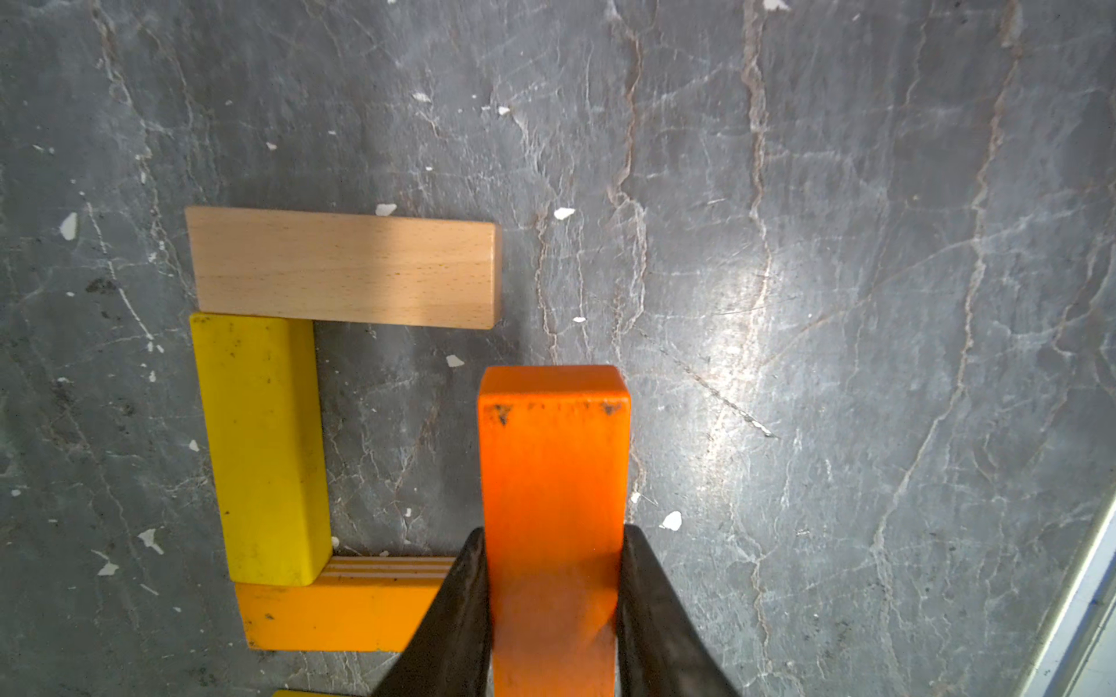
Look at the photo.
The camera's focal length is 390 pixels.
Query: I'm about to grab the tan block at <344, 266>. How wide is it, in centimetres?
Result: 2.9
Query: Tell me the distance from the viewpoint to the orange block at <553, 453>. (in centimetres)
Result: 7.3
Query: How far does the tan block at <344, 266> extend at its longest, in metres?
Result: 0.089
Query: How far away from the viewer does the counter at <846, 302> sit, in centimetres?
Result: 12.5
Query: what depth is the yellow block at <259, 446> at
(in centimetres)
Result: 12.4
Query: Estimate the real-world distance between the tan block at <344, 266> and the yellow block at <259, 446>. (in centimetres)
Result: 6.3
